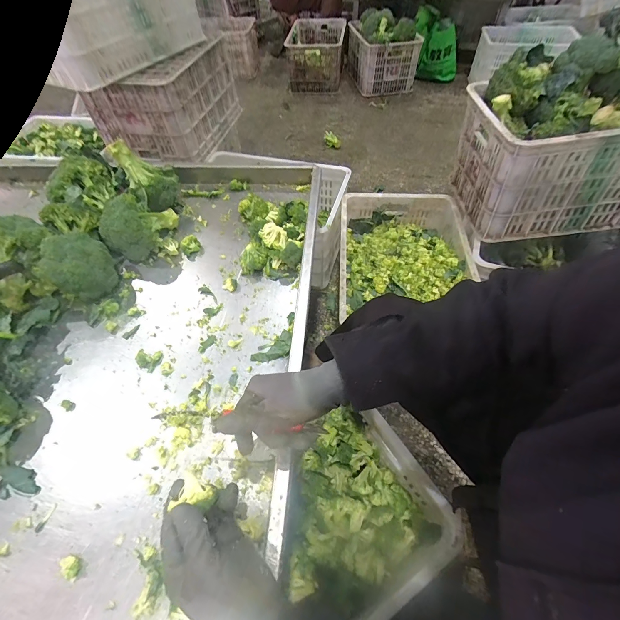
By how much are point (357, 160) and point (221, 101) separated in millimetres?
701

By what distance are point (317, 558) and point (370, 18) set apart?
2122mm

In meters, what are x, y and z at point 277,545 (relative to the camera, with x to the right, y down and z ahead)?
(-0.037, 0.267, 0.354)

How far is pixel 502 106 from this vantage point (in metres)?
0.752

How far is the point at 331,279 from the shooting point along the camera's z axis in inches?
44.18

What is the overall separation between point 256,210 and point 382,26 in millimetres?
1452

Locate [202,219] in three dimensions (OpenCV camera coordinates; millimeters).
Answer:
(-259, -219, 754)

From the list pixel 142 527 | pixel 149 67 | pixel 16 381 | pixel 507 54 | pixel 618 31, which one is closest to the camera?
pixel 142 527

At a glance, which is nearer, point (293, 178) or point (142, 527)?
point (142, 527)

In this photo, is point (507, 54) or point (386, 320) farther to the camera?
point (507, 54)

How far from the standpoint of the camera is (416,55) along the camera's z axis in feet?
5.395

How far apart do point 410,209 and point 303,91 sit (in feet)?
4.193

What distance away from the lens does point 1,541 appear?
408 mm

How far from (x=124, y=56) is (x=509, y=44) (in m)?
1.746

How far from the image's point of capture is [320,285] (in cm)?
111.1

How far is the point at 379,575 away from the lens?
52.4 cm

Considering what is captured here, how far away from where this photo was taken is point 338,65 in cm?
176.6

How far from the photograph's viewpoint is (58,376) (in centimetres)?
53.9

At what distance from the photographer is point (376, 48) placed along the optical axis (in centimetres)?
158.1

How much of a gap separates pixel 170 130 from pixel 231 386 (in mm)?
883

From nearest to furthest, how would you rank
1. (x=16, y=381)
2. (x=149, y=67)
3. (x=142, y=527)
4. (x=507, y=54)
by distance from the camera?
(x=142, y=527) < (x=16, y=381) < (x=149, y=67) < (x=507, y=54)

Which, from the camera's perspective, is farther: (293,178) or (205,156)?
(205,156)

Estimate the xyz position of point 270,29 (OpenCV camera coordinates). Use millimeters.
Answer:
(-264, -1864, 2074)
